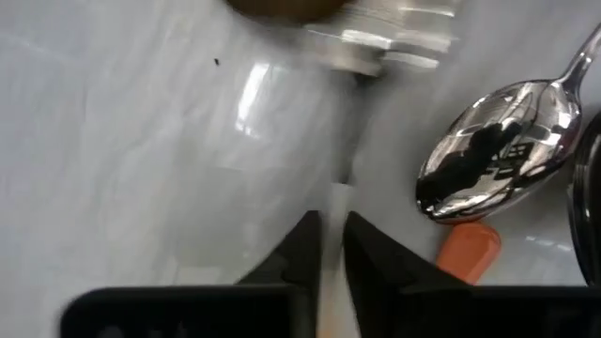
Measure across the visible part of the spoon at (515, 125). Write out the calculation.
True size ≈ 2.9 cm
Endpoints: (495, 92), (548, 178)
Size in pixels = √((548 - 495)² + (178 - 92)²) = 101 px
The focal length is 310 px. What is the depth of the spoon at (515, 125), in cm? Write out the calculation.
Depth = focal length × true size / size in pixels = 310 × 2.9 / 101 = 8.9 cm
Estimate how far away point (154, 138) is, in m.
0.104
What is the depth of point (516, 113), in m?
0.090
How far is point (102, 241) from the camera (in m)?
0.106
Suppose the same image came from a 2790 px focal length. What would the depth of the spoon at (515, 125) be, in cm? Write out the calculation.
Depth = focal length × true size / size in pixels = 2790 × 2.9 / 101 = 80.1 cm
